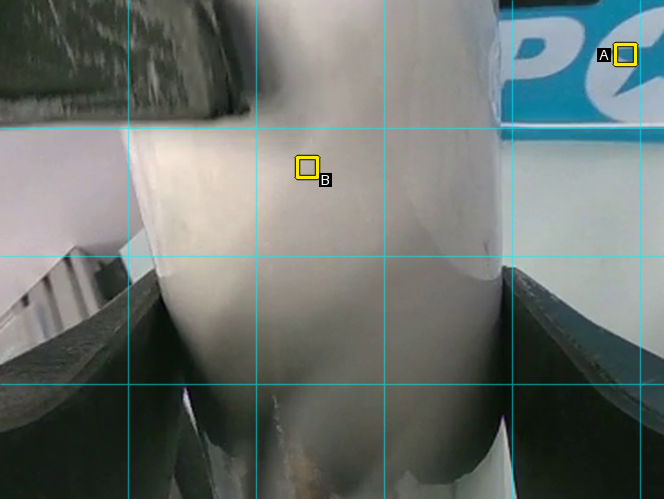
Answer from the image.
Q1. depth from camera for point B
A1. 90 mm

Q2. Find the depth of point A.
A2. 450 mm

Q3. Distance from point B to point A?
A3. 427 mm

